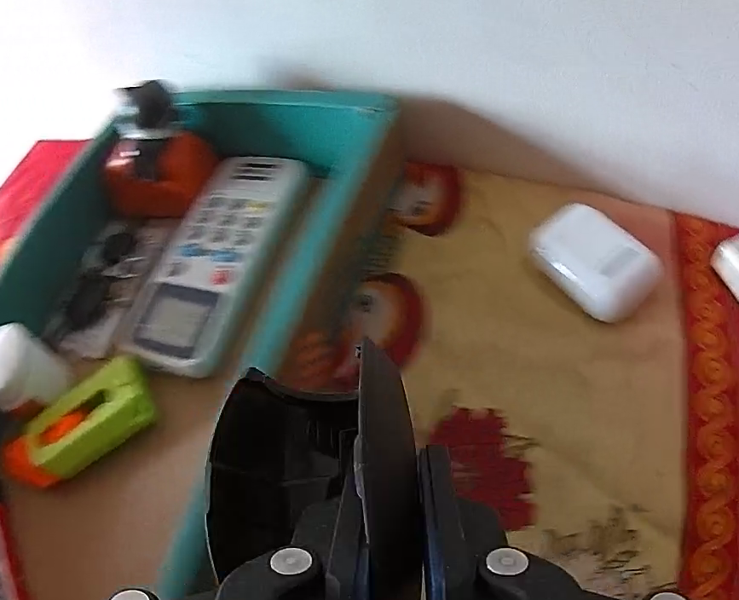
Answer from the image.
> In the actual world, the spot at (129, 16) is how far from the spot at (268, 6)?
Approximately 4.0 in
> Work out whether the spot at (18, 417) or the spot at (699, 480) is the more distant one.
The spot at (18, 417)
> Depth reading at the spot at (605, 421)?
Approximately 7.5 in
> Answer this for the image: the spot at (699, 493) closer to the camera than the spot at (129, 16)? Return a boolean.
True
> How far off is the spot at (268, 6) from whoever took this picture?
Approximately 9.1 in
